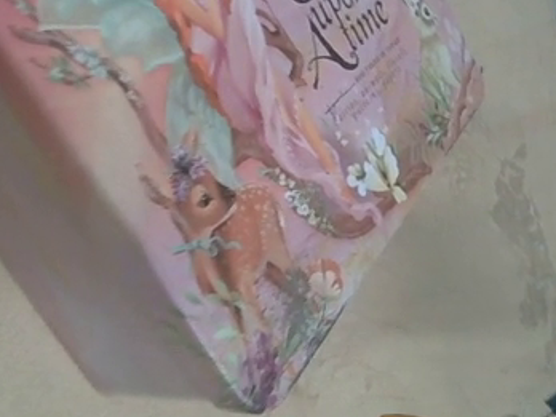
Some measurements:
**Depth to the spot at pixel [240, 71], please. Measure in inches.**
8.3 in

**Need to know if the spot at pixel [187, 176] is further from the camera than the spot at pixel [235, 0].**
No

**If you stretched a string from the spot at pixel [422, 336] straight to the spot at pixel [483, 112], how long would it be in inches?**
9.1 in

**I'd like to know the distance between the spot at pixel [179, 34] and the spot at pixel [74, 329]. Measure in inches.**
4.3 in

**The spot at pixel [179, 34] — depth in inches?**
7.6 in

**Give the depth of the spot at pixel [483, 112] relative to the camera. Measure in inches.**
22.1 in

